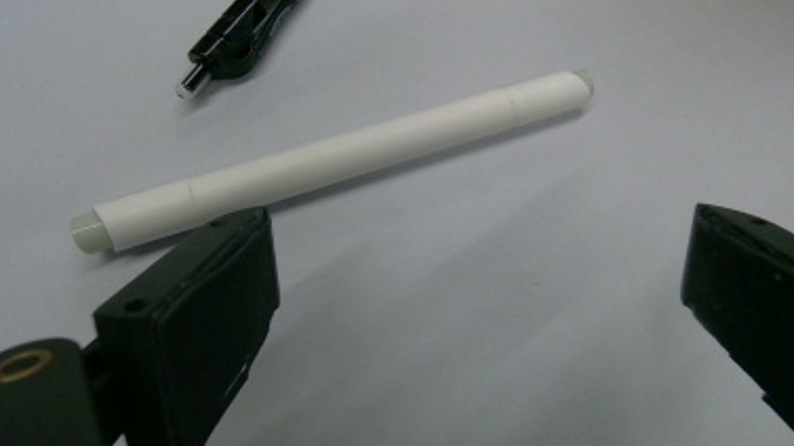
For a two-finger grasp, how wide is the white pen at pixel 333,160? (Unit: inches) About 0.5 in.
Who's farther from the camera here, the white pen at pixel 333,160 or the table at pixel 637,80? The table.
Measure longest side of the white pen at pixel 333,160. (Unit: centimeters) About 14.9 cm.
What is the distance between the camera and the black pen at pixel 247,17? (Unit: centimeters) About 14.1 cm.
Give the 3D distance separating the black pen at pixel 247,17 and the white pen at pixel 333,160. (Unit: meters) About 0.057 m.
